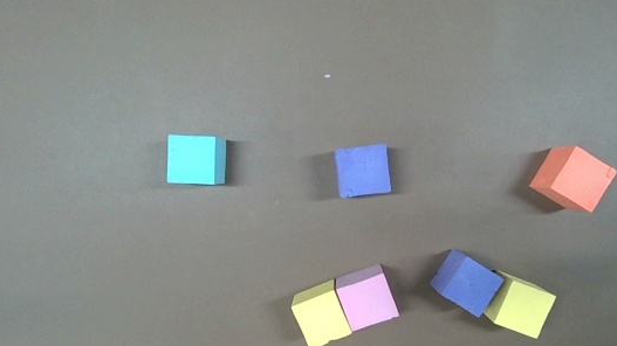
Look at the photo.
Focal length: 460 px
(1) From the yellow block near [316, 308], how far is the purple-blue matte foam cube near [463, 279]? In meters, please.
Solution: The distance is about 0.187 m.
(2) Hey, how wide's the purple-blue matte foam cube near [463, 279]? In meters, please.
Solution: Around 0.077 m, I'd say.
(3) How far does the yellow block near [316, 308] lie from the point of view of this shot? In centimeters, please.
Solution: Approximately 57.4 cm.
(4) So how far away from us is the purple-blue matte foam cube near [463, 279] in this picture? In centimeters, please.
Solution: Roughly 56.8 cm from the viewpoint.
